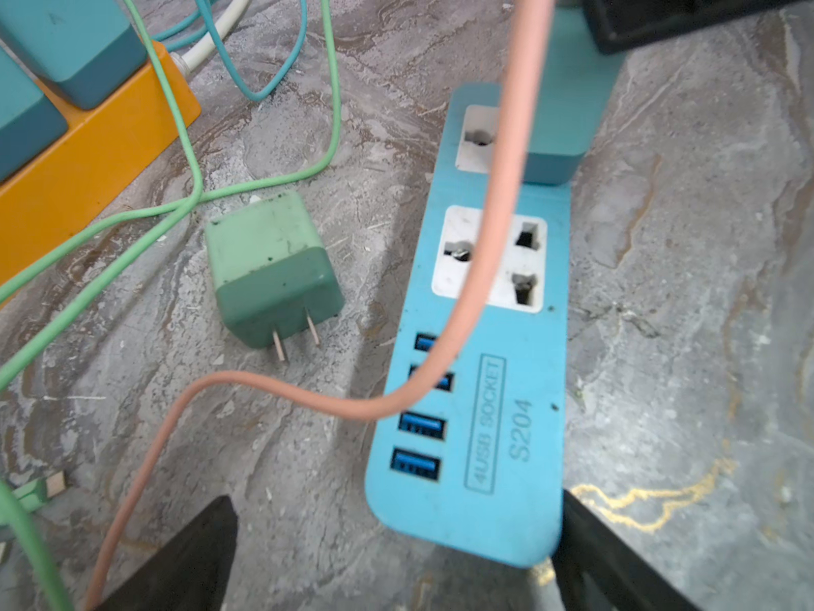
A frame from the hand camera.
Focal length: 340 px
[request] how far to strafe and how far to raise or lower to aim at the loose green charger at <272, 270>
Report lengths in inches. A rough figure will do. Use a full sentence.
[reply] The alignment correction needed for the loose green charger at <272, 270> in the tool frame is 2 inches to the left and 2 inches up.
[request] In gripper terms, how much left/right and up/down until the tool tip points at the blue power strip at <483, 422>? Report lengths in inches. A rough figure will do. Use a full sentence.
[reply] Relative to where the gripper currently aims, the blue power strip at <483, 422> lies 1 inch to the right and 1 inch up.
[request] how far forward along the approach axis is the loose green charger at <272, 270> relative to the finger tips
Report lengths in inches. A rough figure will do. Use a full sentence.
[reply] The fingertips would come level with the loose green charger at <272, 270> after a forward move of 2 inches.
